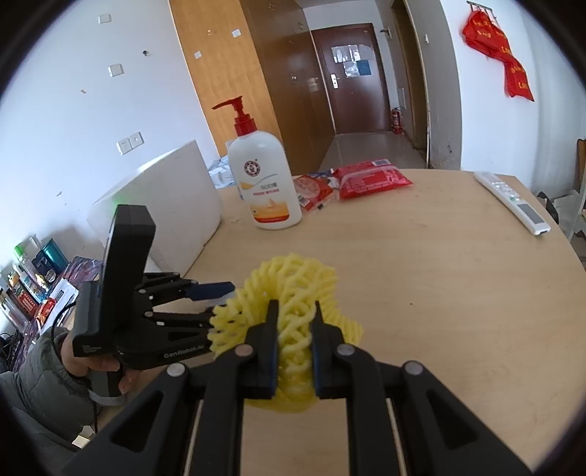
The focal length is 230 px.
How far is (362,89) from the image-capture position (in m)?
2.871

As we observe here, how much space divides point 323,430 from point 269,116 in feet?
5.504

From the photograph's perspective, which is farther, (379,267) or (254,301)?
(379,267)

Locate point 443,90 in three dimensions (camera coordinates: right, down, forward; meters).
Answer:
(1.085, -1.149, 1.030)

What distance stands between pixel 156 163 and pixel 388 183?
345 millimetres

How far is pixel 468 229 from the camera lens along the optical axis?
0.755 ft

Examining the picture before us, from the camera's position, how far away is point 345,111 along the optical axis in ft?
10.581

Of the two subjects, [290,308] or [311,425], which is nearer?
[290,308]

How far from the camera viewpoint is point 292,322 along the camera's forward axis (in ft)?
0.298

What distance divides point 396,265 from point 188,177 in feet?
1.015

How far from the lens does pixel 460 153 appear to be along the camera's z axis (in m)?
1.069

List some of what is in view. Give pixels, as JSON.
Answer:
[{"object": "yellow foam mesh sleeve", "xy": [289, 311]}]

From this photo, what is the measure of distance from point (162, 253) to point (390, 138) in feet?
11.611

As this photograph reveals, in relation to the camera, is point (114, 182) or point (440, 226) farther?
point (114, 182)

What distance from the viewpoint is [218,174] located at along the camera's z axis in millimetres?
1485

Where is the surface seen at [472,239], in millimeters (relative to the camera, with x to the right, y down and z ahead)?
(225, -13, 215)

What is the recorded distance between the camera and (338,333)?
0.090 metres

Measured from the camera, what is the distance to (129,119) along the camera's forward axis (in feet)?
2.881
